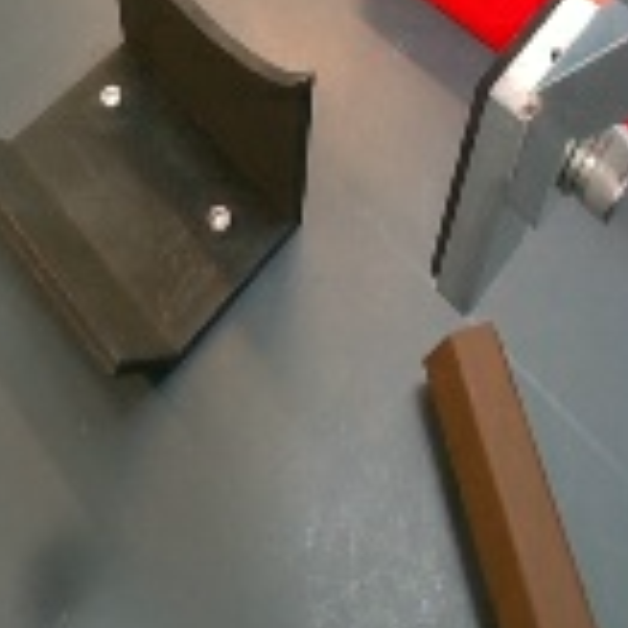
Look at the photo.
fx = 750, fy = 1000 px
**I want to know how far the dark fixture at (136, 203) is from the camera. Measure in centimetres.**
33.1 cm

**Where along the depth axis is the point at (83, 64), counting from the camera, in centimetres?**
36.9 cm

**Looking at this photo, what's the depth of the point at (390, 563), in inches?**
11.4 in

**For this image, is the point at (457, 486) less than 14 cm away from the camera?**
No

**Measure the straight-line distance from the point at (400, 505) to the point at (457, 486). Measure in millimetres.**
24 mm

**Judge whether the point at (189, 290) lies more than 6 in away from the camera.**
Yes

